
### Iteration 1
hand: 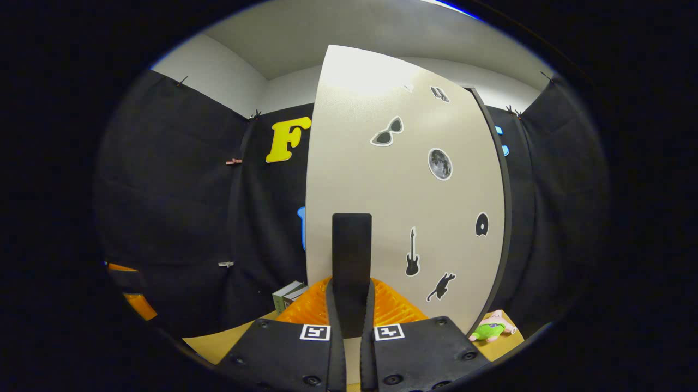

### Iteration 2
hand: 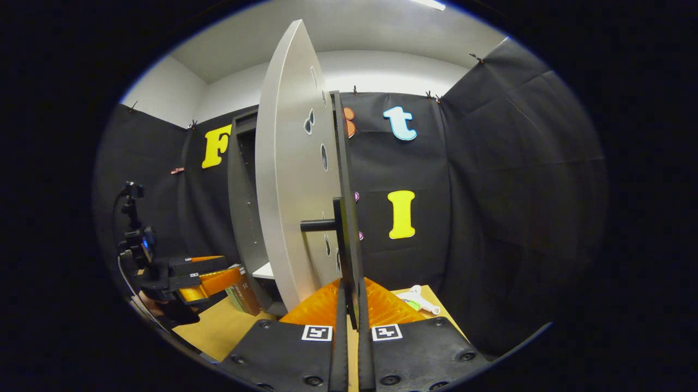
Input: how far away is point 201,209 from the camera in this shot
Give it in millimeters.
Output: 743 mm
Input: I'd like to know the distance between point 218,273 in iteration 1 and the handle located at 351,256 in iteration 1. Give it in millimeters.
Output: 1022 mm
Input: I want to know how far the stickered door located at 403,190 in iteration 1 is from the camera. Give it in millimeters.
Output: 172 mm
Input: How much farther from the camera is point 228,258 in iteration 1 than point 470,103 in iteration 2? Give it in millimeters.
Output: 163 mm
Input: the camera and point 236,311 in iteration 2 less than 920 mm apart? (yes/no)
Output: yes
